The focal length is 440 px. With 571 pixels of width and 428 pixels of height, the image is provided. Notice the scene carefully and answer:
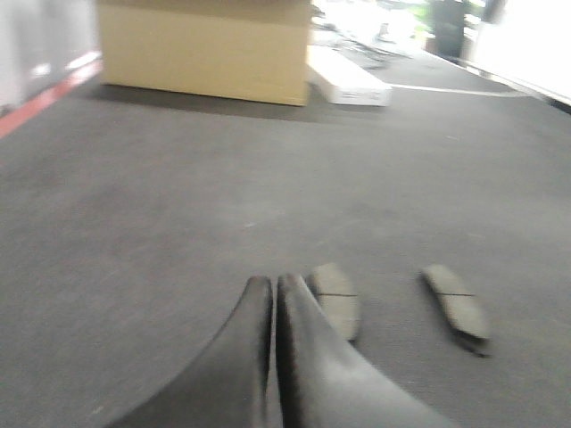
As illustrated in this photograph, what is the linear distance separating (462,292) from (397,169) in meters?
0.334

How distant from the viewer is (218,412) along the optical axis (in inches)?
2.50

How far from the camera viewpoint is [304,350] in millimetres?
84

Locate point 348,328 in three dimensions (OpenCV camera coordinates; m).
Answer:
(0.060, 0.109, 0.357)

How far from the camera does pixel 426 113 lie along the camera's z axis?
3.548 ft

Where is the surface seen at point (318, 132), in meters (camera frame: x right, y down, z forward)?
(0.087, -0.120, 0.856)

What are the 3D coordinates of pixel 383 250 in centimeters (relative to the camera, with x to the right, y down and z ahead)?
(12.2, 6.3, 49.5)

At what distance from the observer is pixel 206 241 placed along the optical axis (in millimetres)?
472

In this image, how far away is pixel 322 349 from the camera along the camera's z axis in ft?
0.277

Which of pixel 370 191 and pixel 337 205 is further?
pixel 370 191

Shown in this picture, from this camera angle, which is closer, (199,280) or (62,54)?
(199,280)

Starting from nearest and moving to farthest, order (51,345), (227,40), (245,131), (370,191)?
(51,345), (370,191), (245,131), (227,40)

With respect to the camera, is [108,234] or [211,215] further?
[211,215]

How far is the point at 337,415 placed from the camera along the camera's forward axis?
64 millimetres

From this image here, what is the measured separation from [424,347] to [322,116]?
66.8 cm

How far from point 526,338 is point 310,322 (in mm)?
379

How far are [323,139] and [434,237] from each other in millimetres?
345

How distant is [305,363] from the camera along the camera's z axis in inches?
3.16

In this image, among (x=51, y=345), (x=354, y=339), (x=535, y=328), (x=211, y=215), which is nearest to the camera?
(x=51, y=345)

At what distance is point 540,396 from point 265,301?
13.07 inches

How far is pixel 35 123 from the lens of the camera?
736 millimetres

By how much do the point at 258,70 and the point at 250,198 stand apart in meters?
0.492

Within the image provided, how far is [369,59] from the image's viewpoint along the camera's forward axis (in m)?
1.795
